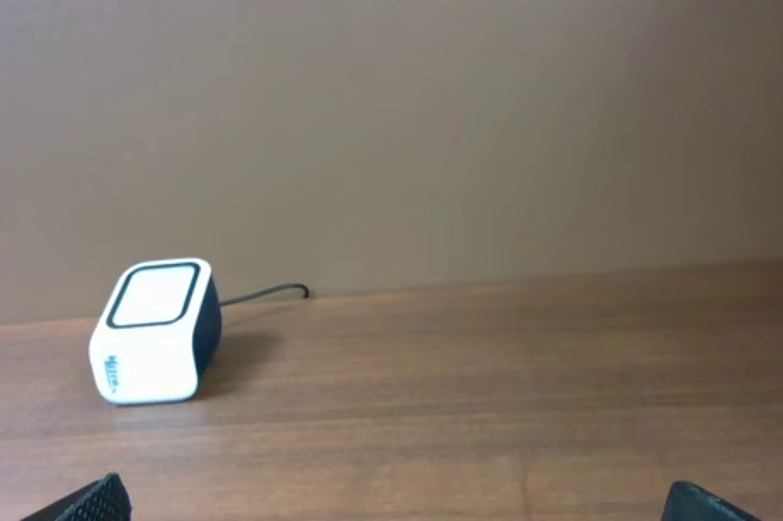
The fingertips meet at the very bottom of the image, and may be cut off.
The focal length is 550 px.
Compute the depth of the boxy white scanner in camera coordinates. Use metres. Tell me briefly.
Answer: 0.466 m from the camera.
Which direction and how far sideways to align the fingertips with the boxy white scanner? Use metres. Tell me briefly.
Answer: Approximately 0.202 m to the left.
